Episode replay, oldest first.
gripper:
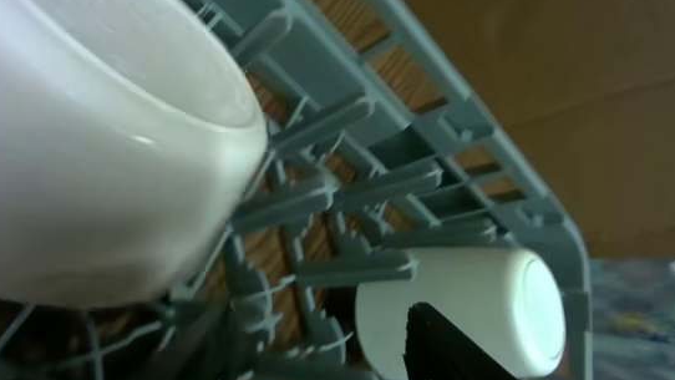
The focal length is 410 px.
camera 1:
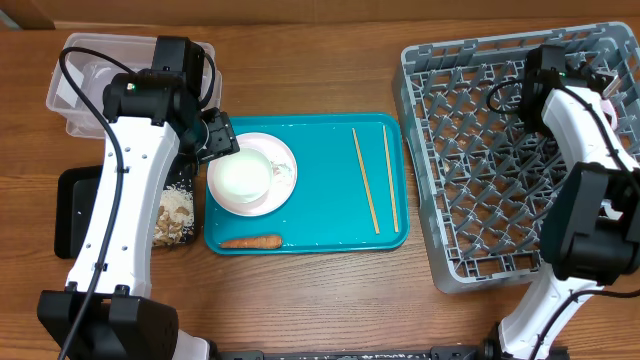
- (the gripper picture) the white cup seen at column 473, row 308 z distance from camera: 194mm
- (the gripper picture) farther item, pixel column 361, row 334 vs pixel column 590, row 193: pixel column 590, row 193
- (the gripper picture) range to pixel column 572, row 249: 296mm
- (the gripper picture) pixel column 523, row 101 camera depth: 383mm
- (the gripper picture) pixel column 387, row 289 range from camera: 222mm
